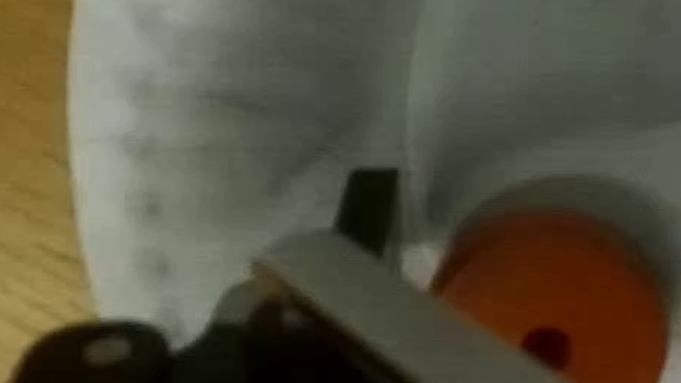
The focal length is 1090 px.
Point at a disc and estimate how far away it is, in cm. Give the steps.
Pixel: (564, 293)
Edges: (474, 227), (667, 355)
Apparent size = sqrt((667 - 474)^2 + (355 - 227)^2) = 232 px
Physical size ≈ 3.4 cm
Depth = focal length * physical size / apparent size = 1090 * 3.4 / 232 = 16.0 cm
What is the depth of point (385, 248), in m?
0.136
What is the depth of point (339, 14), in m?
0.161
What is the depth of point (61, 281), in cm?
17.9
